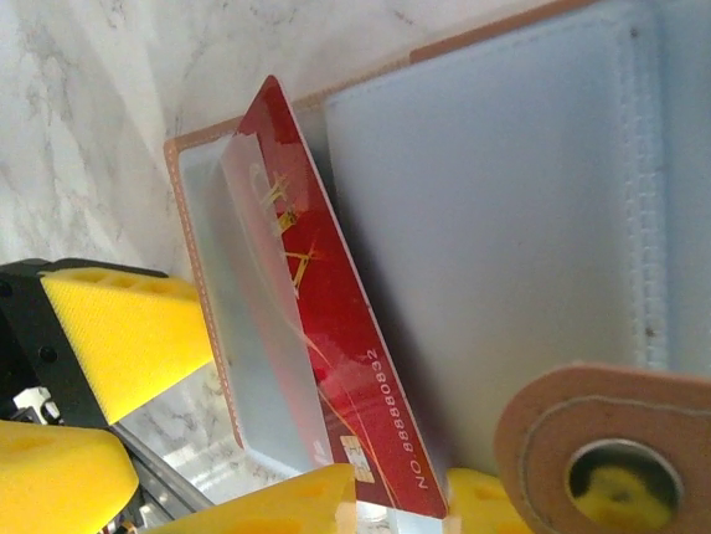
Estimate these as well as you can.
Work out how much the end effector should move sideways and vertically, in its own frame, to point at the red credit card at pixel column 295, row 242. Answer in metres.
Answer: left: 0.02 metres and up: 0.04 metres
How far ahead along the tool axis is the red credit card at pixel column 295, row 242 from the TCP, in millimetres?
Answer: 22 millimetres
